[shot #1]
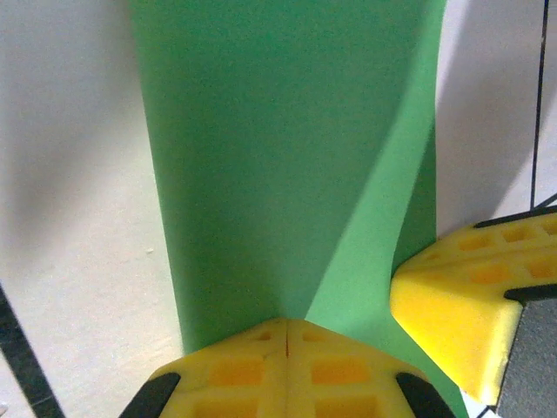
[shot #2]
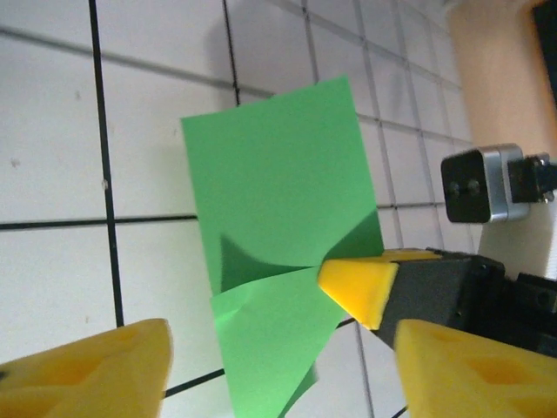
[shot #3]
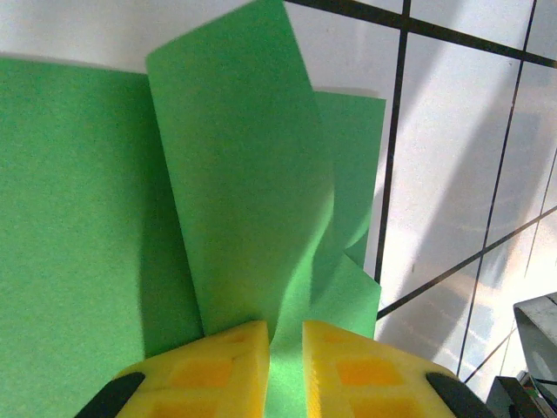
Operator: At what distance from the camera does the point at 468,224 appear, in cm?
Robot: 16.7
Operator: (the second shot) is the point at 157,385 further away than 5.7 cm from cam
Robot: yep
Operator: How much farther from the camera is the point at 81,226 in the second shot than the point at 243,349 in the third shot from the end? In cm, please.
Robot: 10.7
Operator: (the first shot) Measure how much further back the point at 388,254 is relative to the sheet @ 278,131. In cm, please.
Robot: 3.1
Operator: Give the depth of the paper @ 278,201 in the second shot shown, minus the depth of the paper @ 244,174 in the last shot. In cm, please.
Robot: 11.1
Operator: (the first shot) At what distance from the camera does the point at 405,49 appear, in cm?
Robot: 10.0
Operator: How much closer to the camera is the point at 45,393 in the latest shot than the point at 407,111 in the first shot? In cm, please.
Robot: 4.4
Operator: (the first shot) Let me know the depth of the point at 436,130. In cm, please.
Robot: 11.5
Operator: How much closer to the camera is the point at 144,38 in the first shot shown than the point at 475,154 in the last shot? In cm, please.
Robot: 8.9
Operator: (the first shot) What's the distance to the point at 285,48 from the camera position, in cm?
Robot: 7.9
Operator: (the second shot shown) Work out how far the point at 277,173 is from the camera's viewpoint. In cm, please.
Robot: 18.6
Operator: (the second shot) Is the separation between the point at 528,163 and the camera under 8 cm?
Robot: nope
